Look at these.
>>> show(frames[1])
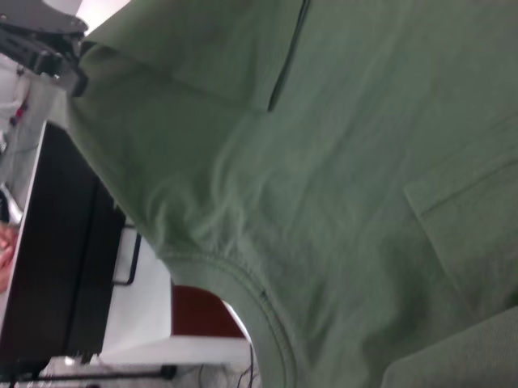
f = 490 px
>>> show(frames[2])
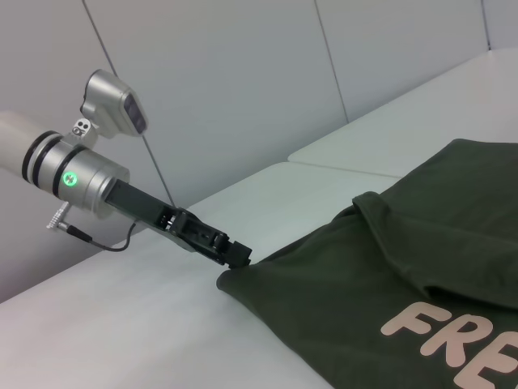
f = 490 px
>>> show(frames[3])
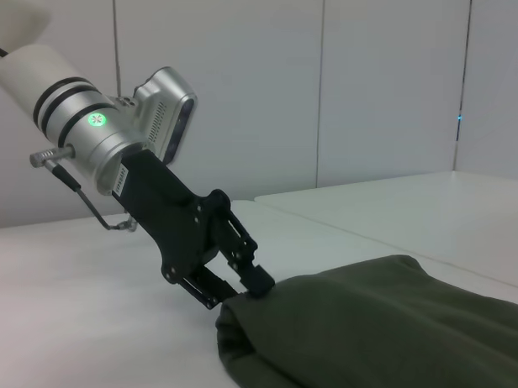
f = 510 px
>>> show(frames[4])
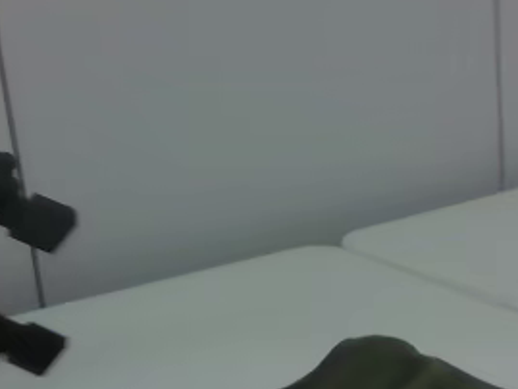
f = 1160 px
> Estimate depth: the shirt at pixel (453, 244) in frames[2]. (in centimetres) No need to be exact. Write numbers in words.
forty-five centimetres
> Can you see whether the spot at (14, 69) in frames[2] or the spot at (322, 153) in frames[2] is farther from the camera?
the spot at (322, 153) in frames[2]
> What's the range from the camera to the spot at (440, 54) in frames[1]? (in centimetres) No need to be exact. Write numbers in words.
twenty-six centimetres
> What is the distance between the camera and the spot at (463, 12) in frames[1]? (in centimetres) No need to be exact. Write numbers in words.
twenty-six centimetres
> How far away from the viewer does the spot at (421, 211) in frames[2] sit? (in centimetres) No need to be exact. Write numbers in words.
fifty-three centimetres
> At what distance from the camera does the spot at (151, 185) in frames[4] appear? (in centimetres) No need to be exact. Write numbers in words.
eighty-three centimetres
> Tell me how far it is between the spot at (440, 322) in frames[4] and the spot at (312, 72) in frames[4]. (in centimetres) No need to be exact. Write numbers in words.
twenty-seven centimetres
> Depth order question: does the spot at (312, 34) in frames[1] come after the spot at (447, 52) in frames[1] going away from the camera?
yes
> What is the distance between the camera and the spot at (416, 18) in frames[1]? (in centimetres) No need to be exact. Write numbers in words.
twenty-seven centimetres
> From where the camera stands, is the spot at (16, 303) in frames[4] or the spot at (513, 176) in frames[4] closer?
the spot at (16, 303) in frames[4]
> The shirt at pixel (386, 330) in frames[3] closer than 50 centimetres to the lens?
yes
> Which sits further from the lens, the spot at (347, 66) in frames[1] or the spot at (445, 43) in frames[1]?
the spot at (347, 66) in frames[1]
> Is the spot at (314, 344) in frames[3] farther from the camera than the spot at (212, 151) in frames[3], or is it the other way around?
the spot at (212, 151) in frames[3]
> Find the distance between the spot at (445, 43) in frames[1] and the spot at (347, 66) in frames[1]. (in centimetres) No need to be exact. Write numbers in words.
six centimetres
